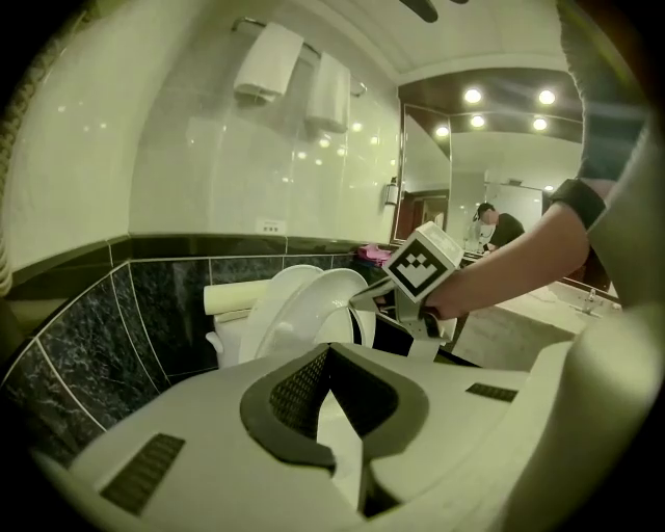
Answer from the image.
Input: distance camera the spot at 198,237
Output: About 14 inches.
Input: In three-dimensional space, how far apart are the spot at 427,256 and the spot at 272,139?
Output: About 21 inches.
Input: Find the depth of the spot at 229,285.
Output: About 15 inches.
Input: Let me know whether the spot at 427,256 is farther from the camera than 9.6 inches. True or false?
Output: False.
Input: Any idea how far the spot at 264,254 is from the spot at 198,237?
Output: About 8 inches.
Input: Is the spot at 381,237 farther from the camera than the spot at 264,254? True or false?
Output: True.
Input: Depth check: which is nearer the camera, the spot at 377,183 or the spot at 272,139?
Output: The spot at 272,139.
